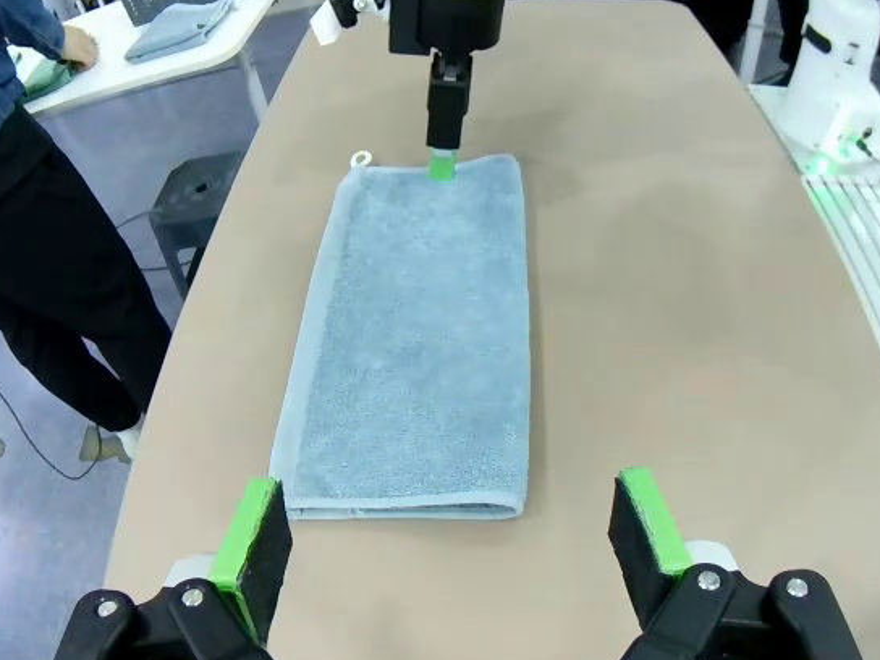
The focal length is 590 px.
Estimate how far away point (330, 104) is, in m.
0.671
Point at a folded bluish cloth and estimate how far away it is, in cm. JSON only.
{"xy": [178, 29], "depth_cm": 84.6}
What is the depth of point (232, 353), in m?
0.457
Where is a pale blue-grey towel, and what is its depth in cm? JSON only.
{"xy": [411, 335], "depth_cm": 44.5}
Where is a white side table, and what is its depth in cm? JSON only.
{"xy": [259, 2], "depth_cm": 98.3}
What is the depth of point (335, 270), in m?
0.496
